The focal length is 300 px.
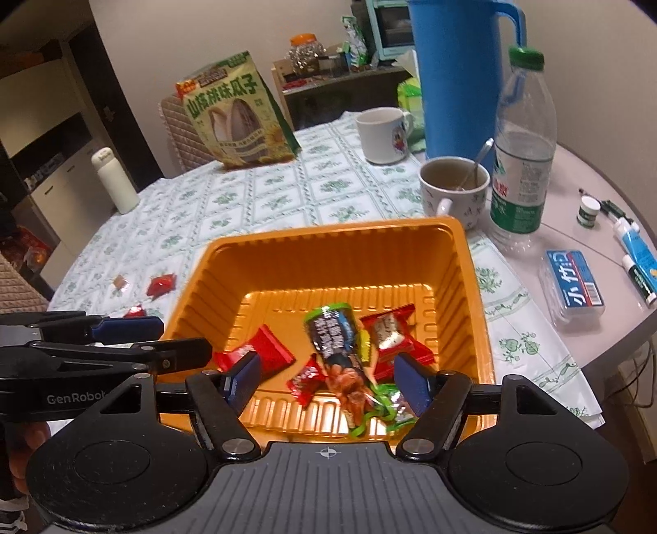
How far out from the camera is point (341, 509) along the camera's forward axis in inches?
1.62

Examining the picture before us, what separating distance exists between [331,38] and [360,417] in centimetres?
149.9

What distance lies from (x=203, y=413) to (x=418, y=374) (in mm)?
74

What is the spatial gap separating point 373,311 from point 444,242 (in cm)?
9.7

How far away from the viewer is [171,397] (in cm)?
8.0

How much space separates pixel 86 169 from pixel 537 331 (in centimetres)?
331.2

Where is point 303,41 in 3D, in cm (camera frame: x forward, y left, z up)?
(100.1, 9.9, 102.5)

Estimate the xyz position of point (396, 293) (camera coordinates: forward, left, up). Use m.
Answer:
(0.311, -0.071, -0.009)

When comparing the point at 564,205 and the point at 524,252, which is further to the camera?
the point at 564,205

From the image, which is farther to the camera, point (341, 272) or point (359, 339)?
point (341, 272)

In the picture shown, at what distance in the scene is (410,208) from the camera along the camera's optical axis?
395mm

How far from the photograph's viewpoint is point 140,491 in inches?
1.48

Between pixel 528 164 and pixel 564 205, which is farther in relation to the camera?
pixel 564 205

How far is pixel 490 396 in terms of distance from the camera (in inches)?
3.14

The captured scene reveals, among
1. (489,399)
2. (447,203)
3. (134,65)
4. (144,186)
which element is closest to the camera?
(489,399)

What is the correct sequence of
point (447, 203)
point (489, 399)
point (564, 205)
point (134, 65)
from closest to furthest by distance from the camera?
point (489, 399)
point (447, 203)
point (564, 205)
point (134, 65)

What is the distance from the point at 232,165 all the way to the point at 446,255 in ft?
1.809

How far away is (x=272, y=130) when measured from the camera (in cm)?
54.0

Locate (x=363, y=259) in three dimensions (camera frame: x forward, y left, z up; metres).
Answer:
(0.307, -0.036, 0.025)

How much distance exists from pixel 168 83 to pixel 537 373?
65.19 inches

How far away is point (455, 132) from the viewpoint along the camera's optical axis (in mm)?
363

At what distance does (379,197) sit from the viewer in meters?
0.429

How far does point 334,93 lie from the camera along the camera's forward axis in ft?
4.236
